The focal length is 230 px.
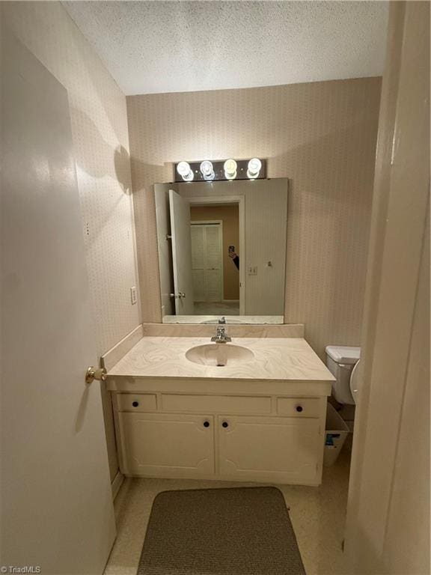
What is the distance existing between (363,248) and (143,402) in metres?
1.63

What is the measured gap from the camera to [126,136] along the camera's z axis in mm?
1444

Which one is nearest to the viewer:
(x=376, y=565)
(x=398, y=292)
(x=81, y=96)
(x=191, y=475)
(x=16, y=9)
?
(x=398, y=292)

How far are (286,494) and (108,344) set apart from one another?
132 centimetres

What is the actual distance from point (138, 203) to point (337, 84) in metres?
1.39

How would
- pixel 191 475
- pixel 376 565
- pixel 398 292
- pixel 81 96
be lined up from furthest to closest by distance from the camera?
pixel 191 475
pixel 81 96
pixel 376 565
pixel 398 292

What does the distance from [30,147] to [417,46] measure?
863mm

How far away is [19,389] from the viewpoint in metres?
0.56

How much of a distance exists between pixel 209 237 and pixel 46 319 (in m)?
1.10

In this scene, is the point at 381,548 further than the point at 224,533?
No

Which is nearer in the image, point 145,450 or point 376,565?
point 376,565

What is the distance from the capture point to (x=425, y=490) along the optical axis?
0.38 meters

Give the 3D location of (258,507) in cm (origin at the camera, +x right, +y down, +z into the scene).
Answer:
(23, 118, 122)

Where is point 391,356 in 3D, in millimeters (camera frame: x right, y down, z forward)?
(364, 143, 468)

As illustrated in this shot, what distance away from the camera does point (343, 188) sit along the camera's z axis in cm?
141

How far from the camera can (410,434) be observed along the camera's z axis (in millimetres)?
423

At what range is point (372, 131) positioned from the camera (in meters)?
1.35

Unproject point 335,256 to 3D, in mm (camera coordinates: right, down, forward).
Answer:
(786, -203, 1483)

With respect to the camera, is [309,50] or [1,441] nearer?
[1,441]

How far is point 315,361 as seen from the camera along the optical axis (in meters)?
1.30

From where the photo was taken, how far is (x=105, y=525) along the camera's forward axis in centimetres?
97

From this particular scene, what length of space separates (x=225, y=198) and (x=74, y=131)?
2.84 ft

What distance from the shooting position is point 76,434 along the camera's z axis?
79 centimetres
